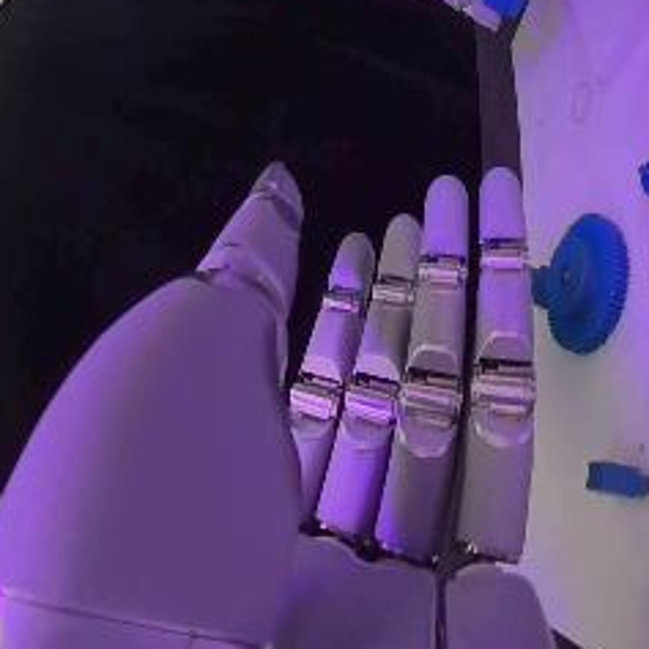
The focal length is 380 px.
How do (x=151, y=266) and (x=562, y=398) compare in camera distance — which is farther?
(x=151, y=266)

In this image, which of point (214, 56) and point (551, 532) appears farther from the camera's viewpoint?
point (214, 56)

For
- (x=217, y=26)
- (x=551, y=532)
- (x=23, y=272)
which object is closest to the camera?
(x=551, y=532)

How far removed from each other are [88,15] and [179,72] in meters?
0.436

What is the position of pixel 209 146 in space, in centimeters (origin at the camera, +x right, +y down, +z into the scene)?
(-21.7, -28.2, 67.3)

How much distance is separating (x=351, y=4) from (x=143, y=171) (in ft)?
1.979

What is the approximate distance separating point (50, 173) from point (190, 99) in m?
0.343

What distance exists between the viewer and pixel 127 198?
635mm

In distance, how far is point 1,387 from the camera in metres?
0.522

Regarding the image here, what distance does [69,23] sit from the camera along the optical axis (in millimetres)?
775

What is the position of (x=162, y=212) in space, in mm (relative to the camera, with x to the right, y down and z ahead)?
(-294, -169, 631)

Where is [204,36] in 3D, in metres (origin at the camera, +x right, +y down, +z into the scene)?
(-0.263, -0.552, 0.751)

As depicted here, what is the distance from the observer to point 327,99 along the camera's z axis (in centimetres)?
71.7

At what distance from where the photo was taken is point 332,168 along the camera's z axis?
0.677 meters

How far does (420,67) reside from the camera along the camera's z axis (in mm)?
759

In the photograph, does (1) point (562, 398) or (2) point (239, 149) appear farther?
(2) point (239, 149)

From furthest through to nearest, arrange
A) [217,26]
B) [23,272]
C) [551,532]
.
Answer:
[217,26] > [23,272] > [551,532]

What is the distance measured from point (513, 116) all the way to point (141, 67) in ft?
2.663

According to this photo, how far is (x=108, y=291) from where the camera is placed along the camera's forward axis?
23.08 inches

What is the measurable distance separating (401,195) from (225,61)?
1.485 ft

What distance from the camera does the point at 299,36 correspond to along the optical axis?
75.9 cm

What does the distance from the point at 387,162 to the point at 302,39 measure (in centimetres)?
32.2

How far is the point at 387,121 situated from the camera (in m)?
0.713
